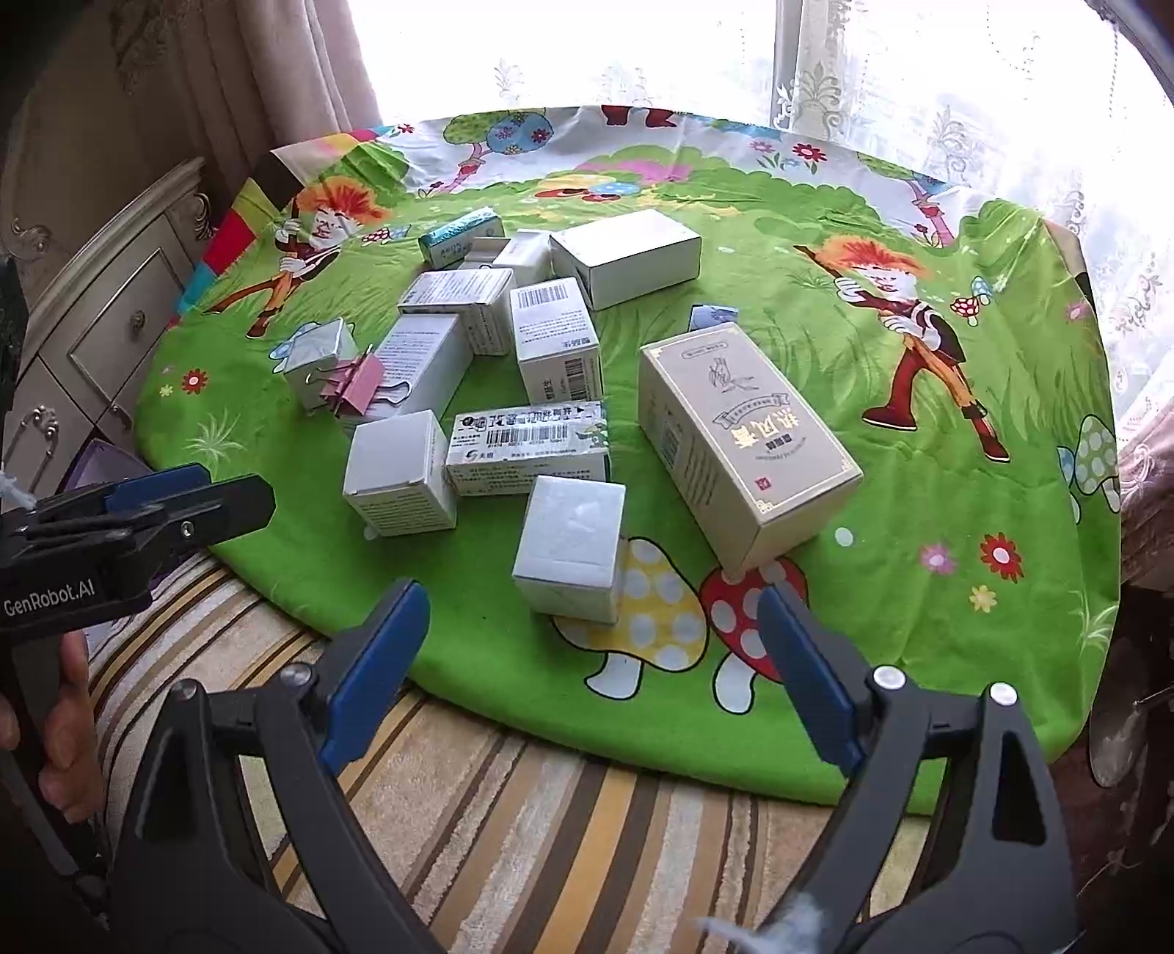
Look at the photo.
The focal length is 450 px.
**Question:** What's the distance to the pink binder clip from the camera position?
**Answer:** Approximately 19.4 centimeters

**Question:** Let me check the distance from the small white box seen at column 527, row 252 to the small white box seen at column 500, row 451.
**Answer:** Approximately 18.0 centimeters

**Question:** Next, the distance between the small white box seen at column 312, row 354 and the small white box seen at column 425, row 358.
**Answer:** Approximately 8.7 centimeters

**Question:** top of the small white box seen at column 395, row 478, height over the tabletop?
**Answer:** Approximately 4.1 centimeters

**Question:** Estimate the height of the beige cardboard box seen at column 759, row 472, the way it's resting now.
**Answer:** Approximately 5.1 centimeters

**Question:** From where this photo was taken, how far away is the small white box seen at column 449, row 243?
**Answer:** Approximately 33.5 centimeters

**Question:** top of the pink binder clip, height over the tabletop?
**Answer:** Approximately 5.2 centimeters

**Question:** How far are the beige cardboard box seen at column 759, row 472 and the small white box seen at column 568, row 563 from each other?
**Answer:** Approximately 7.2 centimeters

